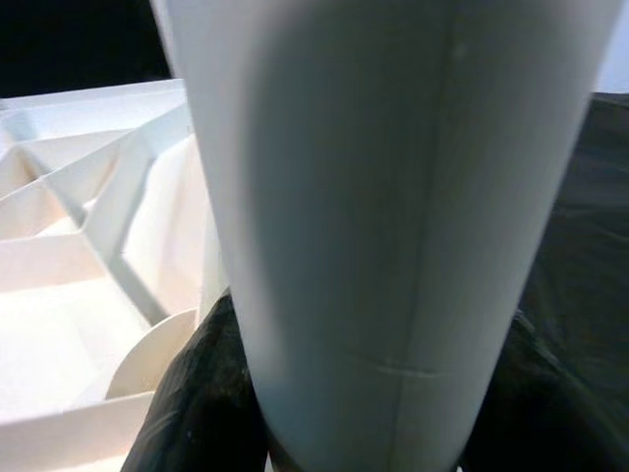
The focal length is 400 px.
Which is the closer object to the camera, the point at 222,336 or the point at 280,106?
the point at 280,106

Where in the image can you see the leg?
[393, 197]

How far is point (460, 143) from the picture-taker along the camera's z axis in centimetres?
4.1

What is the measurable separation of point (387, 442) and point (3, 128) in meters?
0.427

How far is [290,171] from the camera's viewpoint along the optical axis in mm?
44

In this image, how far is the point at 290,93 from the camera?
41 mm

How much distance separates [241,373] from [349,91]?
0.146 feet

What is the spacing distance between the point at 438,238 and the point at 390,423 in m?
0.026

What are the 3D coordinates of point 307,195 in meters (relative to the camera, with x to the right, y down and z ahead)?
(-0.001, -0.004, 0.045)

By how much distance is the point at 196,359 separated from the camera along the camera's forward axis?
0.062 metres

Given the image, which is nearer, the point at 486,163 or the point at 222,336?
the point at 486,163

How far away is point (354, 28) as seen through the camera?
0.037 m

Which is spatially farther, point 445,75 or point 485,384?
point 485,384

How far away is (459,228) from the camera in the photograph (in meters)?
0.046

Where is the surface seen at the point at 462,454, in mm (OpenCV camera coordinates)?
(23, 36, 63)

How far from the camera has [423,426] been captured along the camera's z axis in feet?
0.178

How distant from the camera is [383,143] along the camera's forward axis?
4.0 cm
